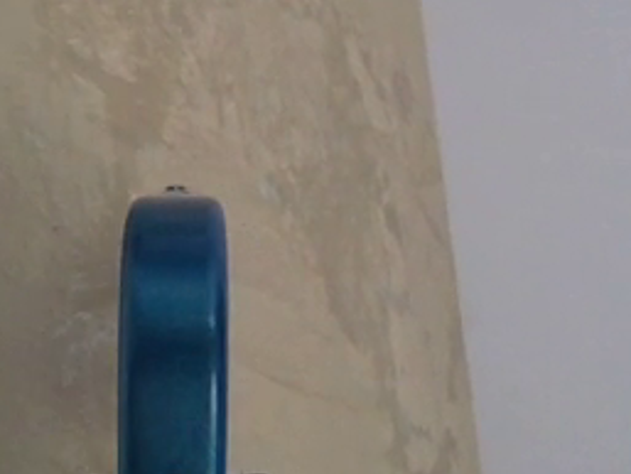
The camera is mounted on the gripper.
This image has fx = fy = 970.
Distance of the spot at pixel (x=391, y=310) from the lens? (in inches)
16.5 in
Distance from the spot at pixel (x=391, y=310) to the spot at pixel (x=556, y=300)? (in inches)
4.3 in
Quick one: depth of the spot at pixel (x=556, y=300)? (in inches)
19.3 in
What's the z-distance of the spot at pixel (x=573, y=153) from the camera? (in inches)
18.6 in
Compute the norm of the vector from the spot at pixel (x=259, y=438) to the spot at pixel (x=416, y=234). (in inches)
6.8 in
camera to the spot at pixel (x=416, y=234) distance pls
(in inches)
17.9 in
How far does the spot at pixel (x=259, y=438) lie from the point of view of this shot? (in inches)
12.2 in
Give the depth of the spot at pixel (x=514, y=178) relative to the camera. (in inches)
19.1 in
